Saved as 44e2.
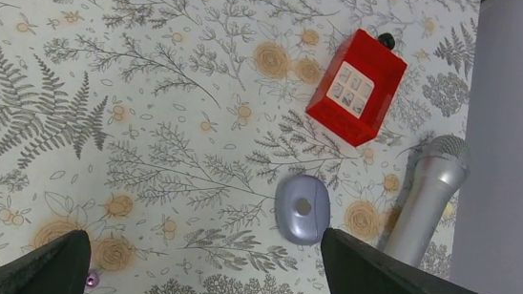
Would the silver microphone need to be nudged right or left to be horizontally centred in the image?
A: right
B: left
B
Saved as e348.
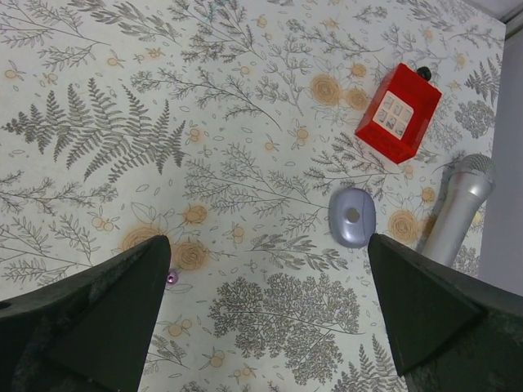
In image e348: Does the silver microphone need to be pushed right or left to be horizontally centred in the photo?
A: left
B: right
A
